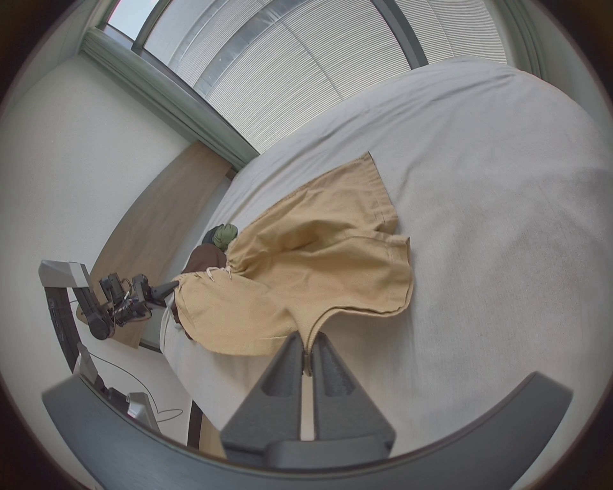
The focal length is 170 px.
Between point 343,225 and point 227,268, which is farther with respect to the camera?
point 227,268

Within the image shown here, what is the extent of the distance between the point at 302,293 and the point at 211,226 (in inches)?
33.47

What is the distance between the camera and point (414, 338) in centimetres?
13.5

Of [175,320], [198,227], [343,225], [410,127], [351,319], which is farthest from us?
[198,227]

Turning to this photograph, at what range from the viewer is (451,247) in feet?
0.50

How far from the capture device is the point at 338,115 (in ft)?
2.17

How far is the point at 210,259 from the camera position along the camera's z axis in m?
0.53

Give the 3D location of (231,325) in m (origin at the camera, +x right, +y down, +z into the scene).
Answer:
(-0.117, 0.126, 0.233)

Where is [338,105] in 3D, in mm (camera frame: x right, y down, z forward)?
(189, -814, 778)

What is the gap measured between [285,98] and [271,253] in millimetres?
1208

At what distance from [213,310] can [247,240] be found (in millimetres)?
168

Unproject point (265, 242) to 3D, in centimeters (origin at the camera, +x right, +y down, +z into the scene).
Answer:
(-7.9, -0.5, 31.7)

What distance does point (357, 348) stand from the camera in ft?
0.54

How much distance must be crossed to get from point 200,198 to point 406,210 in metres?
1.28

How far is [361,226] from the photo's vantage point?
0.22 metres

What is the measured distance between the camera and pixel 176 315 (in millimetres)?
459

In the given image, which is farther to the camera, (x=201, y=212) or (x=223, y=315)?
(x=201, y=212)

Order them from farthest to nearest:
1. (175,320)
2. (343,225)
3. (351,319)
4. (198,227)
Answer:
(198,227) > (175,320) > (343,225) > (351,319)

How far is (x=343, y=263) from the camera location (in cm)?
21.2

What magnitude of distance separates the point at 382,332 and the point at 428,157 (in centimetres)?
29.2

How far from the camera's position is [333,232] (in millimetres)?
239

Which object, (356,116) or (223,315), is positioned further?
(356,116)

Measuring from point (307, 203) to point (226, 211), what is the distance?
686 mm
